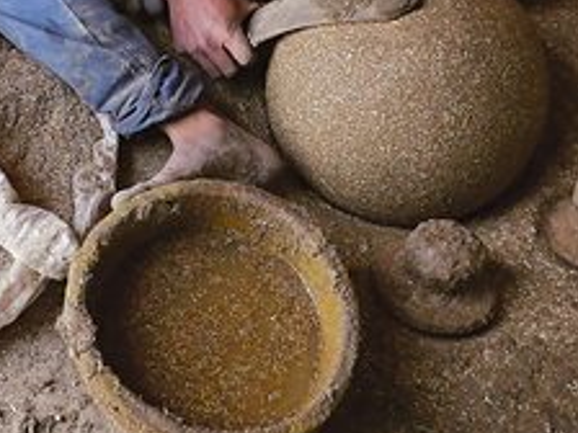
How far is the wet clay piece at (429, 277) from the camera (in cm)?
210.2
